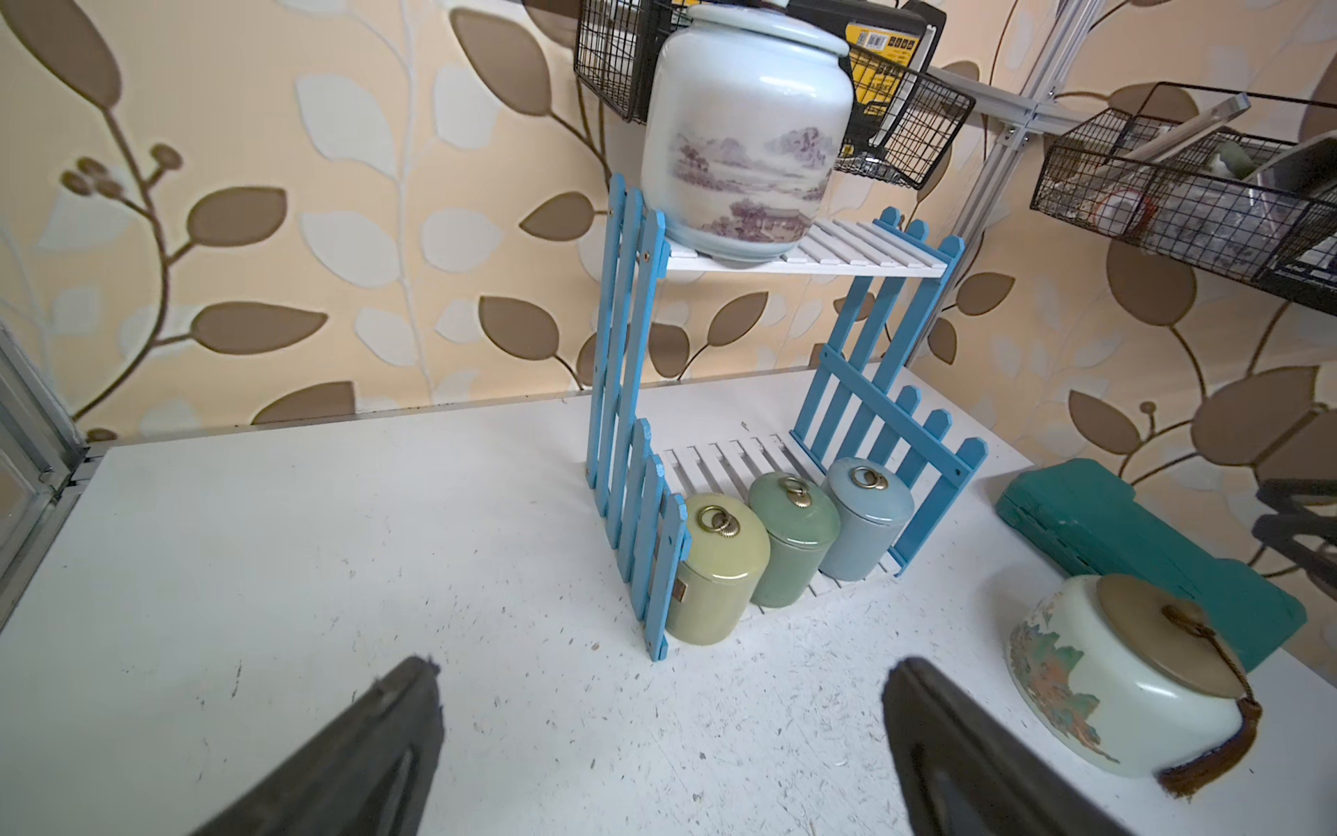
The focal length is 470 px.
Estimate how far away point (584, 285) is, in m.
0.588
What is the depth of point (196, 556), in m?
0.372
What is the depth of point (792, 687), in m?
0.384
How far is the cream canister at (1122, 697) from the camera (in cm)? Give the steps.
Physical size ~ 14.4 cm
Endpoints: (1069, 749), (1207, 618)
Size in the image = sqrt((1207 - 1069)**2 + (749 - 618)**2) = 190 px
Depth = focal length * physical size / size in the image = 470 * 14.4 / 190 = 35.6 cm
